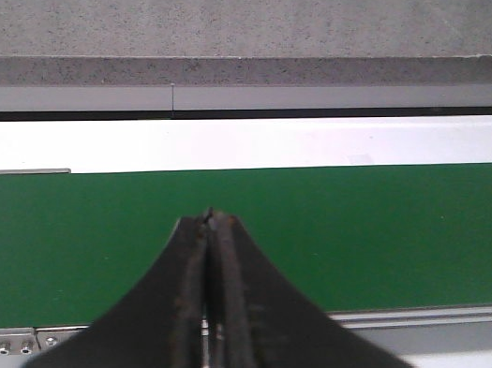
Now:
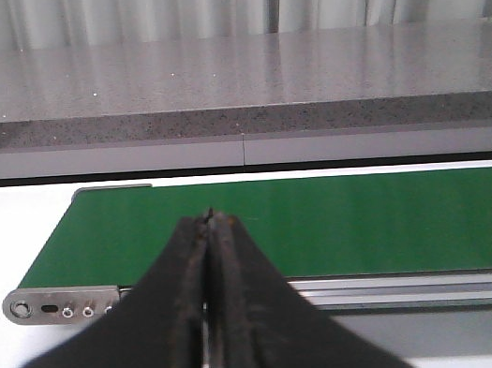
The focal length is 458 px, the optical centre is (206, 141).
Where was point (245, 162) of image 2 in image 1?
[173, 108]
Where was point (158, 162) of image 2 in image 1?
[80, 104]
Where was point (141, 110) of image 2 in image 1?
[57, 50]
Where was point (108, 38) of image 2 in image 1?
out of view
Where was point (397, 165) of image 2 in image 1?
[323, 117]
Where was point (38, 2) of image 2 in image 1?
out of view
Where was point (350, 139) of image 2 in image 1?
[282, 92]
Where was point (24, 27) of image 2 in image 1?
out of view
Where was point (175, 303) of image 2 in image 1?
on the gripper
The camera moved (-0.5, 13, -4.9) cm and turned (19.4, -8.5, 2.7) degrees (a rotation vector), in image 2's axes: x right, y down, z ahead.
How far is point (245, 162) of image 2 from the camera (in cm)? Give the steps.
Same point in image 1: (173, 108)
Lens distortion: small
Corrected for the turn = (173, 108) rotated by (-19.4, 8.5, -2.7) degrees = (244, 266)
Disparity in y = 266 - 162 = 104 px
Pixels from centre = 266 - 141 = 125 px
Depth = (focal length × move down - pixels from centre × move ahead) / disparity = (458 × 13 - 125 × (-4.9)) / 104 = (5954 - (-612.5)) / 104 = 6566.5 / 104 = 63.1 cm
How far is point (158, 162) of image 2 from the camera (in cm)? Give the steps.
Same point in image 1: (80, 104)
Lens distortion: small
Corrected for the turn = (80, 104) rotated by (-19.4, 8.5, -2.7) degrees = (151, 265)
Disparity in y = 265 - 162 = 103 px
Pixels from centre = 265 - 141 = 124 px
Depth = (focal length × move down - pixels from centre × move ahead) / disparity = (458 × 13 - 124 × (-4.9)) / 103 = (5954 - (-607.6)) / 103 = 6561.6 / 103 = 63.7 cm
